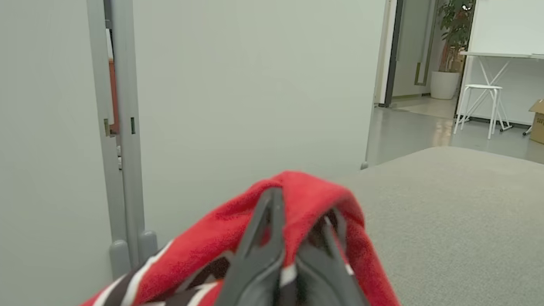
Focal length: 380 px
How far from the camera would you say pixel (283, 82) is? 1092 millimetres
What is the distance between the camera and pixel (263, 20)? 994 millimetres
Can you tell me which is farther away, pixel (143, 178) or pixel (45, 107)? Pixel (143, 178)
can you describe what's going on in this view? a dark gripper is holding up a bunched red cloth with black and white stripes, over a grey surface. pale grey panels stand behind it on the left. further back on the right there's a white stool, part of a cardboard box, a whiteboard and a potted plant.
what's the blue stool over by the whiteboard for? the stool there is white, not blue
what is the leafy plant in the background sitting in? a white pot
Is the camera closer to the seat at (477, 239) than to pixel (436, 94)? Write 1 for yes and 0 for no. 1
